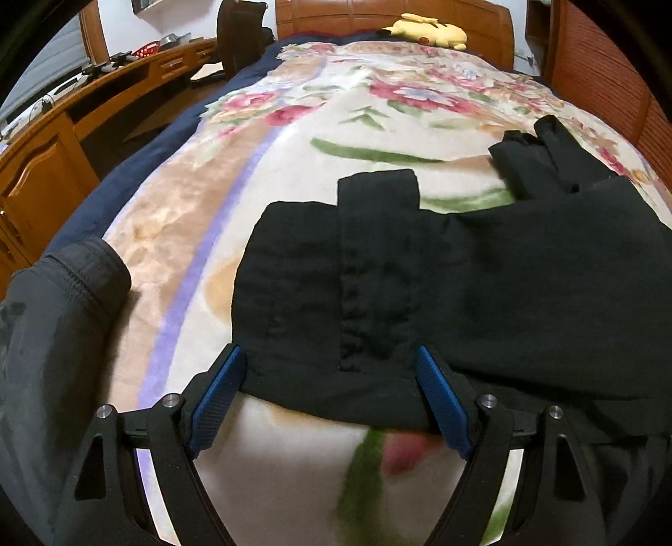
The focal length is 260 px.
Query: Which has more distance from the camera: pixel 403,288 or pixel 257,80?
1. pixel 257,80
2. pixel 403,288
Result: 1
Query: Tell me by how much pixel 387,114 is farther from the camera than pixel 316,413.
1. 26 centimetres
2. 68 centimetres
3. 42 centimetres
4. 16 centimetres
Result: 4
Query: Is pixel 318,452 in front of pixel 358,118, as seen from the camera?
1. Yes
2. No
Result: 1
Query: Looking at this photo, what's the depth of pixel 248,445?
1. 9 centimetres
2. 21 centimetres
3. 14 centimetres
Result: 1
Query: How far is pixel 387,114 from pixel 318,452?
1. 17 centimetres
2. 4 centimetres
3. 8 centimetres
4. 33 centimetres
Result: 4
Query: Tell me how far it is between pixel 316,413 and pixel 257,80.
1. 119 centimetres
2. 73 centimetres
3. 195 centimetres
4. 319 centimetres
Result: 2
